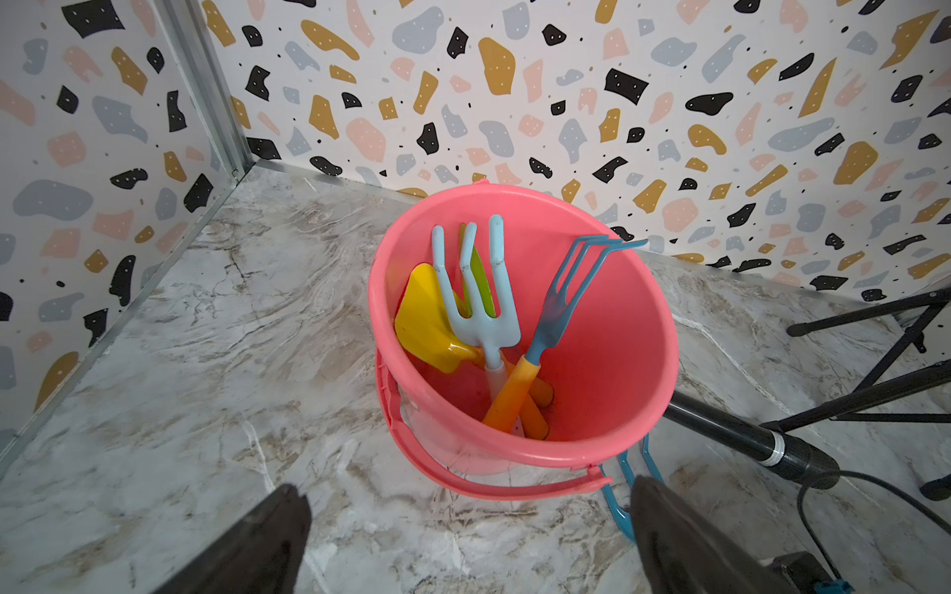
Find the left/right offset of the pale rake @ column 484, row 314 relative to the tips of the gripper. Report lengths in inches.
right: 0.5

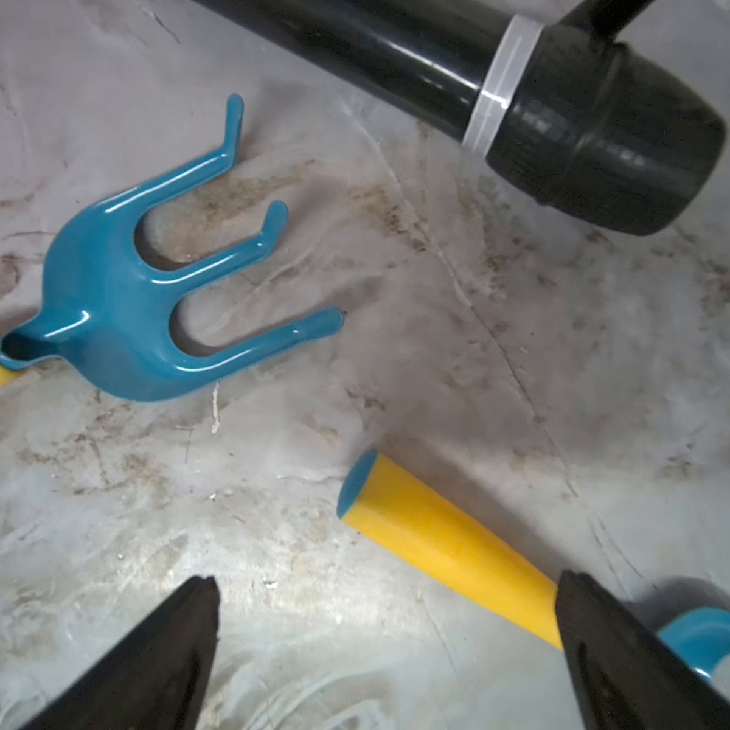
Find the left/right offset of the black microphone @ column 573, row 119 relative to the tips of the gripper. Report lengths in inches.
right: 2.0

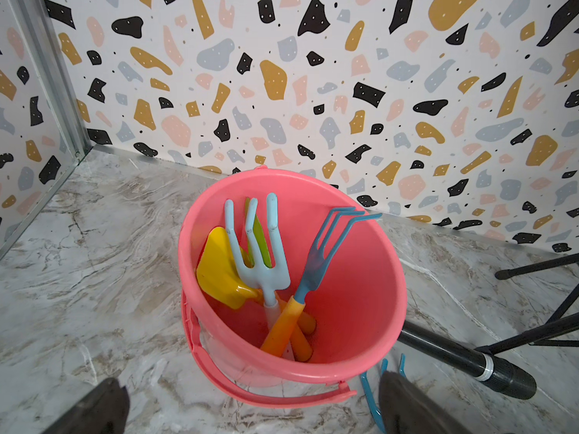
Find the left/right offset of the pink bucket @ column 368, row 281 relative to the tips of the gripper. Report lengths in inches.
right: 4.8

